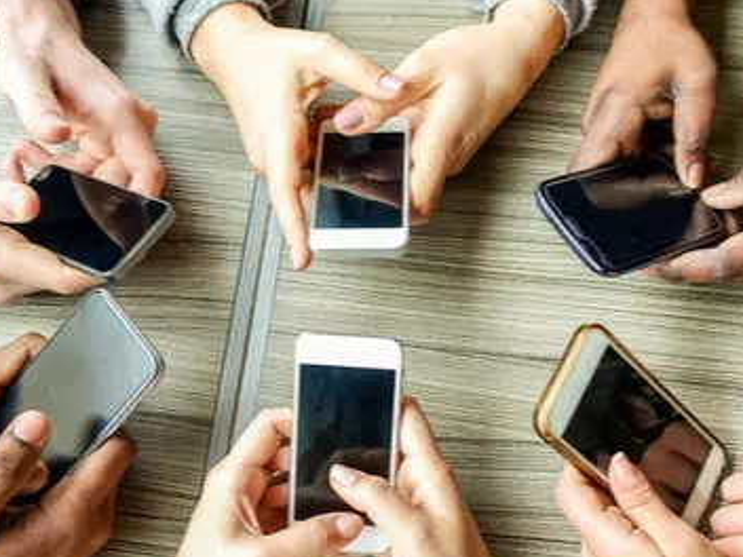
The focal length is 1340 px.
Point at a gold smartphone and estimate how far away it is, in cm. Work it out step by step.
Pixel: (627, 423)
Opposite edges: (558, 368), (712, 494)
Size in pixels = √((712 − 558)² + (494 − 368)²) = 199 px
Actual size ≈ 11.4 cm
Distance from the camera = focal length × actual size / size in pixels = 1340 × 11.4 / 199 = 76.8 cm
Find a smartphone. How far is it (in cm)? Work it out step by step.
Pixel: (343, 423)
Opposite edges: (345, 551), (351, 338)
Size in pixels = √((351 − 345)² + (551 − 338)²) = 213 px
Actual size ≈ 12.2 cm
Distance from the camera = focal length × actual size / size in pixels = 1340 × 12.2 / 213 = 76.8 cm
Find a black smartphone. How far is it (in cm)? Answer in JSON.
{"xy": [77, 385], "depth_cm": 78.2}
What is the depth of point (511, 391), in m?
0.81
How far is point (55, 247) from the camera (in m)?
0.81
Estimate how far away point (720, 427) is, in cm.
79.4
